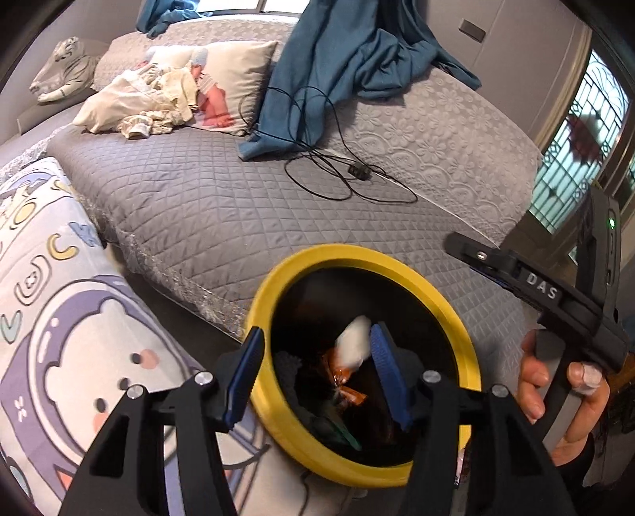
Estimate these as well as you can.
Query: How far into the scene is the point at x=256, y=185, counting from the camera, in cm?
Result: 50.5 cm
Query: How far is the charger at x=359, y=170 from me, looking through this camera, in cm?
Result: 69.9 cm
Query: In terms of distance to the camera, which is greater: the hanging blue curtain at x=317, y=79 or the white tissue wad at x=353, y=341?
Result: The hanging blue curtain
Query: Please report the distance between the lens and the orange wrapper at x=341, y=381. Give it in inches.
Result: 14.9 in
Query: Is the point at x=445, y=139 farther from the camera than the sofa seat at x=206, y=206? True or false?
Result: True
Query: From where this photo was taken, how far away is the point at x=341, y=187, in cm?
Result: 63.1 cm
